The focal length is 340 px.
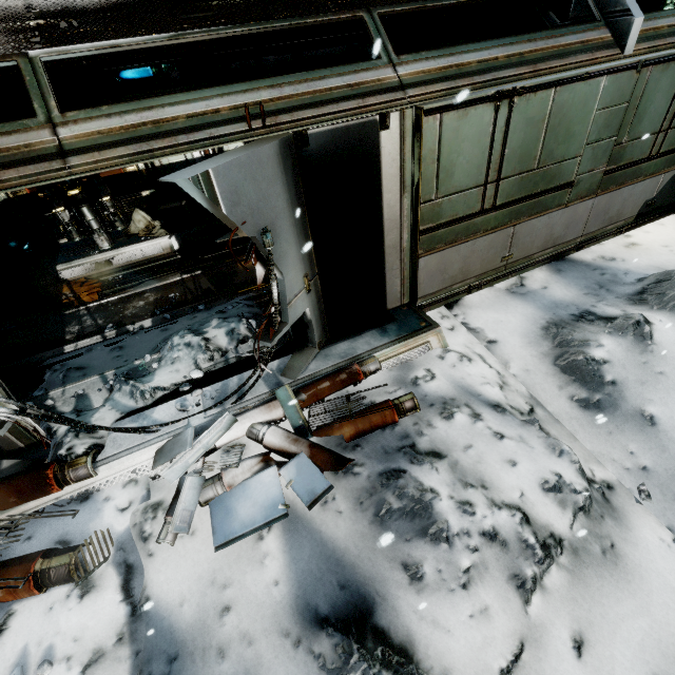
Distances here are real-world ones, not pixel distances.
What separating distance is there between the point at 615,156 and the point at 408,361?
190 inches

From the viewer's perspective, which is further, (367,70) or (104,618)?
(367,70)

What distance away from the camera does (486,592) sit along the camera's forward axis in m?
2.71

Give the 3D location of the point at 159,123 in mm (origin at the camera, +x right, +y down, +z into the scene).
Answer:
(-1735, -2085, 3295)

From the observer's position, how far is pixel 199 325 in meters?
6.07

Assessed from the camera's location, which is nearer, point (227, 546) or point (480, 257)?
point (227, 546)

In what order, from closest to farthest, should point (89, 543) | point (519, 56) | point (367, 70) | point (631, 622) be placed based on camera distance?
point (631, 622) < point (89, 543) < point (367, 70) < point (519, 56)

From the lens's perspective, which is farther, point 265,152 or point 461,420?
point 461,420

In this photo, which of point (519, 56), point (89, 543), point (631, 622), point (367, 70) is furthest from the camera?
point (519, 56)

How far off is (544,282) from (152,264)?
9.26 meters

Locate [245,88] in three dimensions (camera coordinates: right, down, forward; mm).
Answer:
(-968, -2616, 3539)

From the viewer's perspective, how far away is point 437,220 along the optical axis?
4695mm

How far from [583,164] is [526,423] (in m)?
4.37

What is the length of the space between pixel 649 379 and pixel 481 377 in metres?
2.00

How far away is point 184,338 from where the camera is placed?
16.7 feet

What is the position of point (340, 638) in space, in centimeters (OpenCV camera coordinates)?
(2, 233, 261)

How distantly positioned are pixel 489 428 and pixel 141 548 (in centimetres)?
384

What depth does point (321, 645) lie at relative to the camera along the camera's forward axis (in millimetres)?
2658

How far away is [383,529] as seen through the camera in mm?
3166

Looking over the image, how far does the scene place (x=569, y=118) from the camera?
4.66m

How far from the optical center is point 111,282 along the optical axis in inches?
336

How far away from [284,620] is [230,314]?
15.5 ft

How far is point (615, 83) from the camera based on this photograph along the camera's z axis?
4.66 metres
